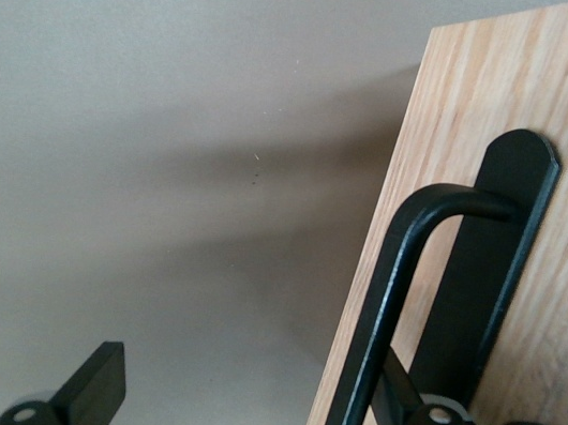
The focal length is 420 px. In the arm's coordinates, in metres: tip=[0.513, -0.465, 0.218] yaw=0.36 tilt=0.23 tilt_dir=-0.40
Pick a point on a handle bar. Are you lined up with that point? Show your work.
Handle bar: pixel (389, 298)
Spot straight below the gripper: (218, 180)
Gap right in the image ≈ 0.040 m
Gap up in the image ≈ 0.034 m (as if seen from straight overhead; perspective puts the point's pixel below the landing spot)
Image right, in the arm's axes = (cos(yaw), sin(yaw)) = (cos(0.36), sin(0.36)) = (0.936, 0.352)
Image up, in the arm's axes = (-sin(yaw), cos(yaw)) = (-0.352, 0.936)
Move = gap right × image right + gap up × image up = 0.040 × (0.936, 0.352) + 0.034 × (-0.352, 0.936) = (0.025, 0.046) m
Target = tip + move = (0.513, -0.465) + (0.025, 0.046) = (0.538, -0.419) m
Distance to move = √(0.025² + 0.046²) = 0.052 m
Lined up (within 0.02 m)? 0.052 ≥ 0.02, so no
